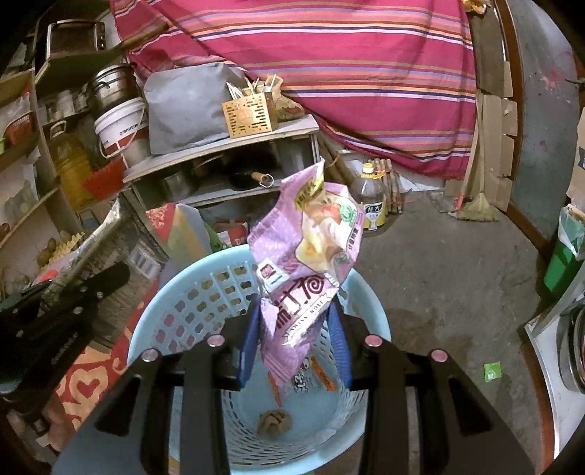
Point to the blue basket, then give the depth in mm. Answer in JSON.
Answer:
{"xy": [154, 340], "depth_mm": 195}

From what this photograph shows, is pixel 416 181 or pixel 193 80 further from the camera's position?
pixel 416 181

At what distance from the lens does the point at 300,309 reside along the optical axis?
10.7 centimetres

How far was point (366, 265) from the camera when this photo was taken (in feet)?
2.914

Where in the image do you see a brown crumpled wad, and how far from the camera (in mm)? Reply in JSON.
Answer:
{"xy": [274, 422], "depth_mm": 243}

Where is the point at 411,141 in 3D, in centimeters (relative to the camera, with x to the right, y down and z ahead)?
(59.6, -49.9, 95.1)

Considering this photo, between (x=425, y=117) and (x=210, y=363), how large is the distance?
1241mm

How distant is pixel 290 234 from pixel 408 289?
0.802 meters

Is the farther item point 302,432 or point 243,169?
point 243,169

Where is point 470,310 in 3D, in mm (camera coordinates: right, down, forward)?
(650, 258, 610)

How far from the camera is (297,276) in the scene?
0.345 ft

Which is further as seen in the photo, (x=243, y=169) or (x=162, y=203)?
(x=162, y=203)

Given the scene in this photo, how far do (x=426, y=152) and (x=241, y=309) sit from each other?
117.9cm

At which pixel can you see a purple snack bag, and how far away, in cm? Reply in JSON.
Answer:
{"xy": [304, 249], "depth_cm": 10.4}

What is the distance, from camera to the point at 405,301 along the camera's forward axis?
718mm

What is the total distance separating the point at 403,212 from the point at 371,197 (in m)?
0.328

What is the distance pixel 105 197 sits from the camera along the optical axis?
2.284 ft

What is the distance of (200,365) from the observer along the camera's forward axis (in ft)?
0.198

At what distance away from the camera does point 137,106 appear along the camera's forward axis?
0.737 metres

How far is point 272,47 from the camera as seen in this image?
0.689 m
